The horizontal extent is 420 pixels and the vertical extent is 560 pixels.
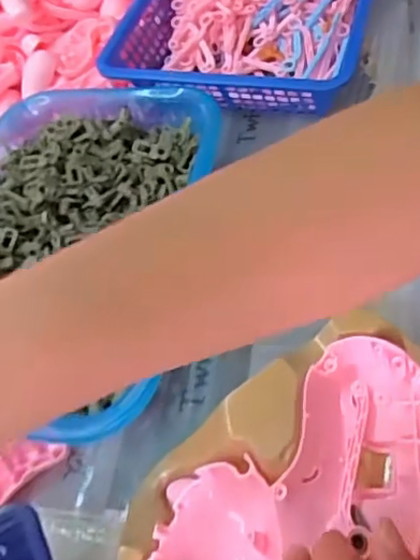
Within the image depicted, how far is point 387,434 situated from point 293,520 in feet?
0.203

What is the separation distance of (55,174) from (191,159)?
97 mm

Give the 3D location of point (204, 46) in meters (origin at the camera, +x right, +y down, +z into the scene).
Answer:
(-0.006, -0.205, 0.519)

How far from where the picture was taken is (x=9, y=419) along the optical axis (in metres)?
0.180

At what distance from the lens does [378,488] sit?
32.9 centimetres

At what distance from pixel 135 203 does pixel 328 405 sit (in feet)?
0.660

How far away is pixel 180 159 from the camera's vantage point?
45.9 cm

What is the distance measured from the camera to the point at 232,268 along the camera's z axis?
206 mm

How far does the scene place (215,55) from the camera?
0.541 m

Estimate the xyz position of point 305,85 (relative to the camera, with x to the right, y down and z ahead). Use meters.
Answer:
(0.069, -0.141, 0.426)

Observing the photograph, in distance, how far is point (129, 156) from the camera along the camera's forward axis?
462mm

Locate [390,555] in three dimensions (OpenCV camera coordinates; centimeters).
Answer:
(7.1, 10.2, 25.7)

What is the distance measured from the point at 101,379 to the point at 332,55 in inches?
15.33

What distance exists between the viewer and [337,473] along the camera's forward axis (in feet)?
1.087

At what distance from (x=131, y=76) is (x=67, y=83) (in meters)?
0.077

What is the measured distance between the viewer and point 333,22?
1.621ft

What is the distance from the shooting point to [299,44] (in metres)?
0.500
